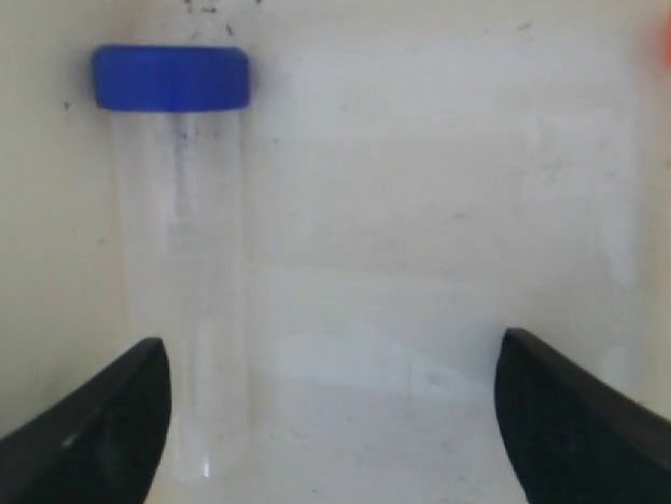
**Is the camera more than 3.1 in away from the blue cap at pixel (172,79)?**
yep

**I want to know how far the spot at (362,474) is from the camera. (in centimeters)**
15.3 cm

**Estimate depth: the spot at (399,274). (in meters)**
0.138 m

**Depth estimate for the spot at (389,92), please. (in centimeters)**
12.8 cm

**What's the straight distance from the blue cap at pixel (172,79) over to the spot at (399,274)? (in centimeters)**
7.1 cm

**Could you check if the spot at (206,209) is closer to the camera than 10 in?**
yep

